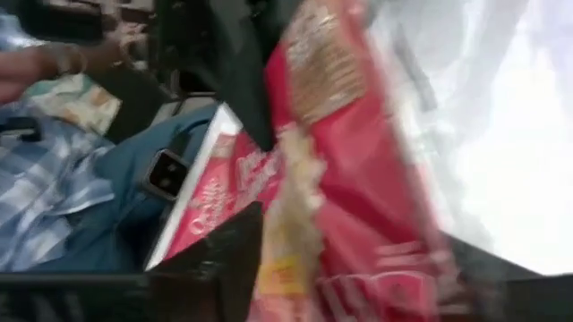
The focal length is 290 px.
Pixel (550, 287) sits 1.6 inches from the camera.
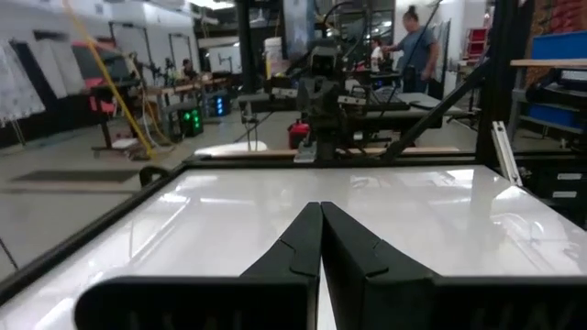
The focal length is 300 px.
Pixel (233, 163) sits 30.8 inches from the camera.
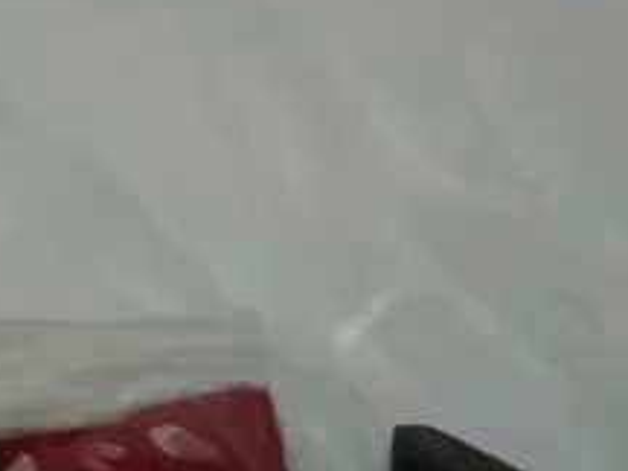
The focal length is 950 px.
Pixel (521, 71) sits 4.8 inches from the camera.
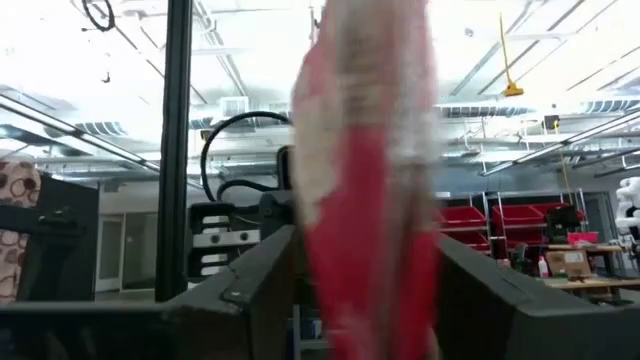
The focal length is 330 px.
Pixel (66, 80) sits 128.0 inches from the camera.
